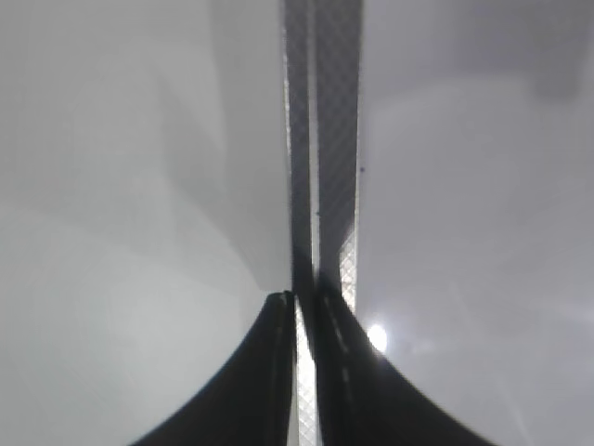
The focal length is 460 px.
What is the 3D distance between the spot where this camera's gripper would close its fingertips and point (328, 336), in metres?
0.027

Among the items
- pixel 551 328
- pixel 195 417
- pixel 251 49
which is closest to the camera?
pixel 195 417

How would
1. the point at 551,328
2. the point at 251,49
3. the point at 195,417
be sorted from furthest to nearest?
the point at 551,328
the point at 251,49
the point at 195,417

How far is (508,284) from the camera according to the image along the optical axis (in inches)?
5.84

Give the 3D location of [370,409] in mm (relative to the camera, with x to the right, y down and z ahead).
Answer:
(11, 30, 69)

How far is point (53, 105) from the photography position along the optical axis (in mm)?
126

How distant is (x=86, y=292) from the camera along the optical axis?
151 mm

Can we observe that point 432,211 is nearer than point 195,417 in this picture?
No

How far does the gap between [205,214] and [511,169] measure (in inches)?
3.59

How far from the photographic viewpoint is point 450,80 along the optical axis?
12.2 cm

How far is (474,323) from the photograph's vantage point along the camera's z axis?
0.155m

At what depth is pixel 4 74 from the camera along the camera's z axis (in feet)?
0.402

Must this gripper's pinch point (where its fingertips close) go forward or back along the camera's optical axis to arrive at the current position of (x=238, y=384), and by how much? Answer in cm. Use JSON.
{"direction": "back", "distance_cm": 4.4}

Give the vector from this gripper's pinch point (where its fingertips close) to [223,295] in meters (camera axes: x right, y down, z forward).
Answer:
(-0.027, -0.002, 0.032)

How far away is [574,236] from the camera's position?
0.142 meters

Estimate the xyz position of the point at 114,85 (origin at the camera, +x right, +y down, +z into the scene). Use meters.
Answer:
(-0.049, -0.033, 0.124)

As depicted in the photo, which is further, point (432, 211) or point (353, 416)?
point (432, 211)

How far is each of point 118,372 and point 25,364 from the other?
0.105 ft

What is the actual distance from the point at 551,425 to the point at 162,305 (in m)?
0.152

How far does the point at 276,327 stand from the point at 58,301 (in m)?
0.093

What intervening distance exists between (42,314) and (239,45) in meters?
0.110

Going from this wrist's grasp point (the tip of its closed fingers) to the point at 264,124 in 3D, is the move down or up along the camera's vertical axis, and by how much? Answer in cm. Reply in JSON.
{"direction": "up", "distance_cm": 5.5}

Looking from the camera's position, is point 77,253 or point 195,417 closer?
point 195,417

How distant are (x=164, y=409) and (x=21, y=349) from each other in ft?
0.178

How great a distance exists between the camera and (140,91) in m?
0.125

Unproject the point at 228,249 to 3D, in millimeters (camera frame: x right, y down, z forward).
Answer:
(-22, 13, 146)

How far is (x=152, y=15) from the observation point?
0.117m
